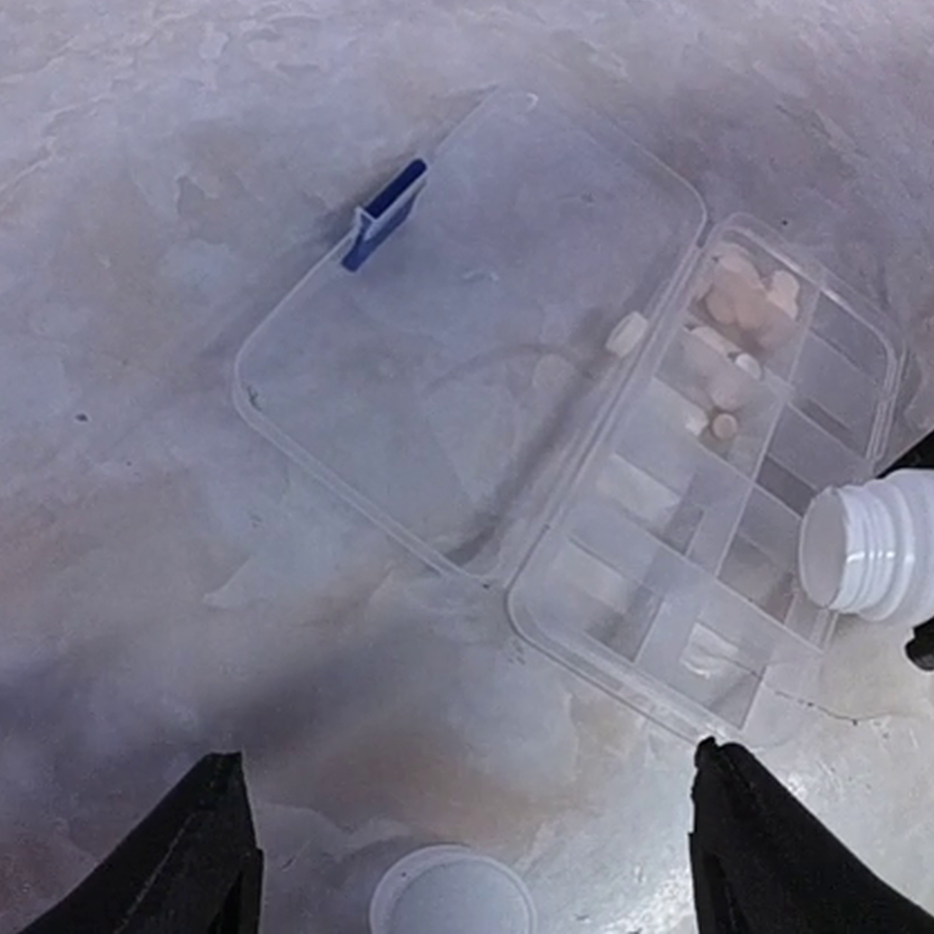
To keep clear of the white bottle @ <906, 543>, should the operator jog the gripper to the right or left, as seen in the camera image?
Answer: left
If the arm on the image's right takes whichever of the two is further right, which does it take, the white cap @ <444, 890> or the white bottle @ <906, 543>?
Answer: the white bottle
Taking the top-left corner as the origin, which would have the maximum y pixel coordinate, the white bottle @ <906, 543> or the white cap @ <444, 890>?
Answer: the white cap
